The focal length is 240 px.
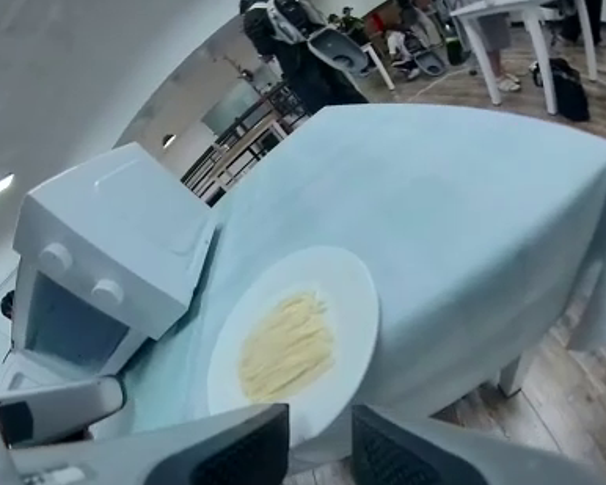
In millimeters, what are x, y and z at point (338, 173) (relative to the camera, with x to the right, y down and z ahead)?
(42, -86, 290)

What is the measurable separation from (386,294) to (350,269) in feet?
0.093

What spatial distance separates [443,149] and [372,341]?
0.175m

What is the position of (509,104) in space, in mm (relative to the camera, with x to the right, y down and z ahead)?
(1463, -1094, 1306)

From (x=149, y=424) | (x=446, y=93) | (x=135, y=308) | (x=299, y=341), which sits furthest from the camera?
(x=446, y=93)

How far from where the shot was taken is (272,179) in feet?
1.619

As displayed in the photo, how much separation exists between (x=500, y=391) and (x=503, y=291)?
2.450 ft

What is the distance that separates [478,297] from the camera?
102mm

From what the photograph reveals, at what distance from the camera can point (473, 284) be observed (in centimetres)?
9.9

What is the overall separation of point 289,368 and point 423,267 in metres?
0.099

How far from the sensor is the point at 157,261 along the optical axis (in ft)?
0.949

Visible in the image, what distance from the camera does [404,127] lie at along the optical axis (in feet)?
0.859

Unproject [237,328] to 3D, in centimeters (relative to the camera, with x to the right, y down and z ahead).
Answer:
(-5.6, 7.2, 18.8)

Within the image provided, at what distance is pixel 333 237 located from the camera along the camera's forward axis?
20.3cm

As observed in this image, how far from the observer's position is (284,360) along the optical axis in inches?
5.32

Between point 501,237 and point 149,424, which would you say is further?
point 149,424

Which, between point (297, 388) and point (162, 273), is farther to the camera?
point (162, 273)

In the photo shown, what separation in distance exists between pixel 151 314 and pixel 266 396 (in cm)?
23.5

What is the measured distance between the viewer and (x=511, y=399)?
1.480 ft

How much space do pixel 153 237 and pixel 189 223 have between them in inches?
4.23

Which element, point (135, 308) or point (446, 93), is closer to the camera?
point (135, 308)

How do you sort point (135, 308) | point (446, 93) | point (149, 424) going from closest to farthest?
point (149, 424)
point (135, 308)
point (446, 93)

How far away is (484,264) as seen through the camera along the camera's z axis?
0.328 ft
